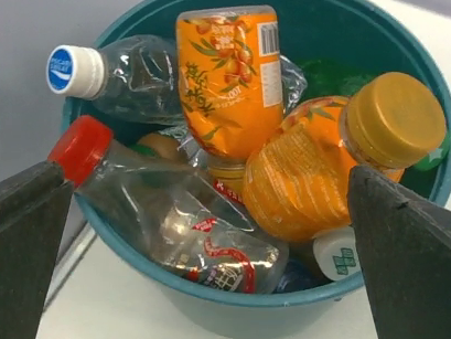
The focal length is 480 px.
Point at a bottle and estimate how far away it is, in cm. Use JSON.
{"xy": [193, 231], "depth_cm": 26.8}
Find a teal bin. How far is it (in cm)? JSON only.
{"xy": [335, 27], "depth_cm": 36.6}
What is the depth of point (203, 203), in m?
0.277
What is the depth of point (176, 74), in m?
0.320
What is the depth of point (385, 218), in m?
0.114
